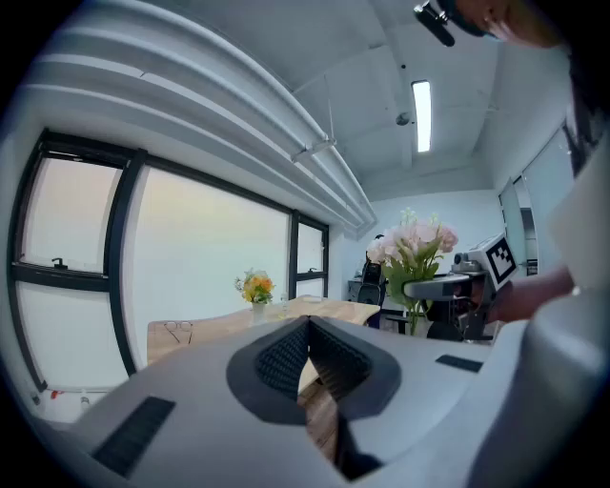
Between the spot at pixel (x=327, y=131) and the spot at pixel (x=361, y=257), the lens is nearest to the spot at pixel (x=327, y=131).
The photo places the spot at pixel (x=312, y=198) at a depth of 178 centimeters.
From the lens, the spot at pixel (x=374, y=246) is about 25 centimeters away.
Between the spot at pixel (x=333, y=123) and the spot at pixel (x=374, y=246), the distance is 275 centimeters.
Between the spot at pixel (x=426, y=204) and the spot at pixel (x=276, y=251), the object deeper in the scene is the spot at pixel (x=426, y=204).
